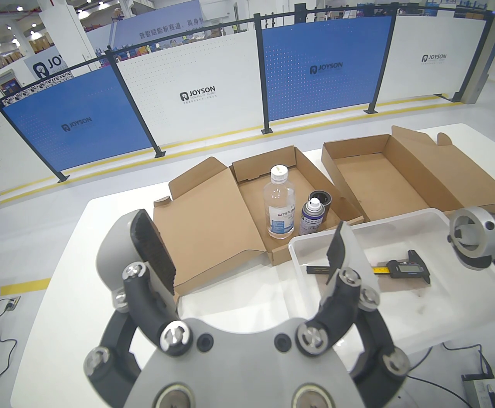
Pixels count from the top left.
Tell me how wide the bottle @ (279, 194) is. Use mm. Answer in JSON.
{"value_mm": 60}
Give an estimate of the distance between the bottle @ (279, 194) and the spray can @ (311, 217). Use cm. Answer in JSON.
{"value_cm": 8.2}
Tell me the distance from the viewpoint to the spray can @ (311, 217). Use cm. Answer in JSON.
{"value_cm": 36.8}
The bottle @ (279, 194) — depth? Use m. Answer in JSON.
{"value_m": 0.351}
